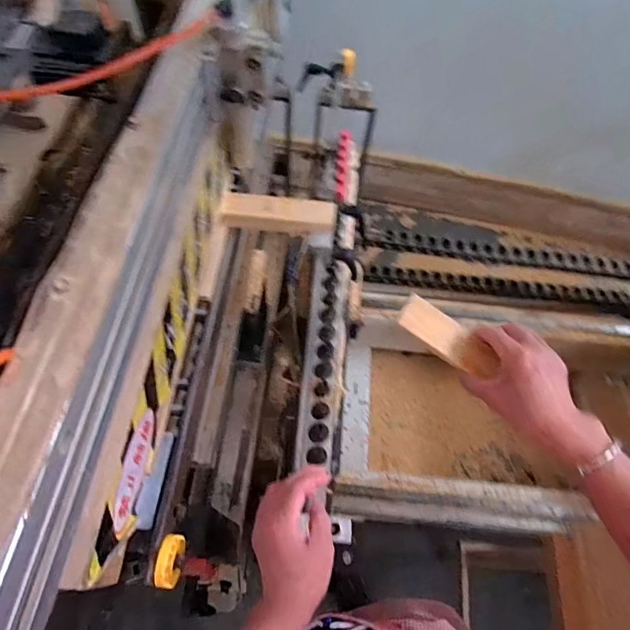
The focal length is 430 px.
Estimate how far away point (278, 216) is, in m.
0.608
